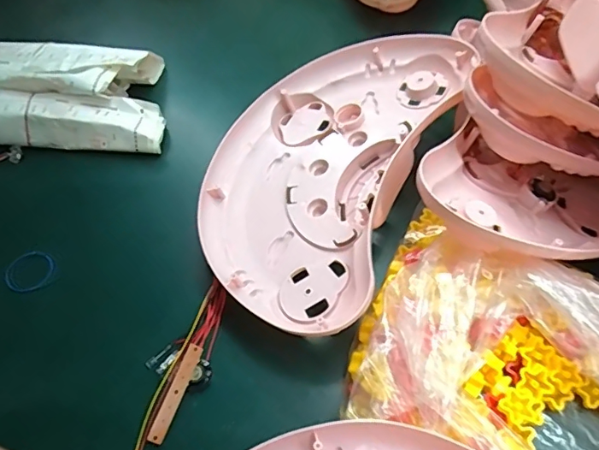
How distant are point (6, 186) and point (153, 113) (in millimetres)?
184

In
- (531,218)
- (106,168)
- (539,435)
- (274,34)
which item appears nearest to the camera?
(539,435)

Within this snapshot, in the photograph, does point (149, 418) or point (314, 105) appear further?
point (314, 105)

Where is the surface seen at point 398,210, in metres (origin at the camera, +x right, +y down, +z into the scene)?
(0.102, -0.015, 0.506)

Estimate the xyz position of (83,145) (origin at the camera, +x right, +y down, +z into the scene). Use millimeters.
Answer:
(-243, -90, 551)

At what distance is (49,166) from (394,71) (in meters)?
0.408

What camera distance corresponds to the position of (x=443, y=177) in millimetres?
438

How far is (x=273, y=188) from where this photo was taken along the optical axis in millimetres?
528

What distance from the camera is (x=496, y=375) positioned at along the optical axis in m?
0.391

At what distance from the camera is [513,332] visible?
0.403 metres

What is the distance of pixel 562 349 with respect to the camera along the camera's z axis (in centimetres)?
38.5

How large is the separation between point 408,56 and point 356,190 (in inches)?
6.53

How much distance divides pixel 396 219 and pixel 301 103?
18.1cm

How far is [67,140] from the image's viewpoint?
0.550 meters

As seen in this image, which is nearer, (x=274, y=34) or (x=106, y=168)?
(x=106, y=168)

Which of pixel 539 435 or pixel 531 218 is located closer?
pixel 539 435

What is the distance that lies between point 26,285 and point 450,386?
0.399m

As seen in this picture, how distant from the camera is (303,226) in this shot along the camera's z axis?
479 mm

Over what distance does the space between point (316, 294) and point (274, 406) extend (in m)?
0.112

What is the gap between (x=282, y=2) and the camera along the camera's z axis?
87.2cm

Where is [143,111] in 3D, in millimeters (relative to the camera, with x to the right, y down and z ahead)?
(-183, -133, 574)

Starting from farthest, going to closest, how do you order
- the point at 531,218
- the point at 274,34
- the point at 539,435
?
the point at 274,34
the point at 531,218
the point at 539,435

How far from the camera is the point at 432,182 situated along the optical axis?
0.426 meters
